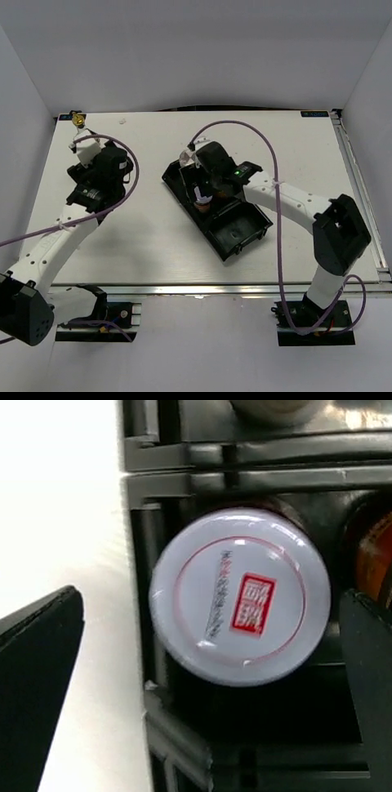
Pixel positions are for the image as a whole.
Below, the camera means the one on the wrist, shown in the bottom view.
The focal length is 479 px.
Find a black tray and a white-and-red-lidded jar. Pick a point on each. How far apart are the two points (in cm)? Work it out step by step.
Black tray: pixel (194, 470), depth: about 18.0 cm
White-and-red-lidded jar: pixel (240, 597), depth: about 16.1 cm
Difference across the image: about 4.9 cm
Depth difference = 18.0 - 16.1 = 1.9 cm
Total distance = sqrt(difference across the image^2 + depth difference^2) = sqrt(4.9^2 + 1.9^2) = 5.3 cm
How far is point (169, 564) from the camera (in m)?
0.163
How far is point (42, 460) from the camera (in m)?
0.261
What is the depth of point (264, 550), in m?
0.158
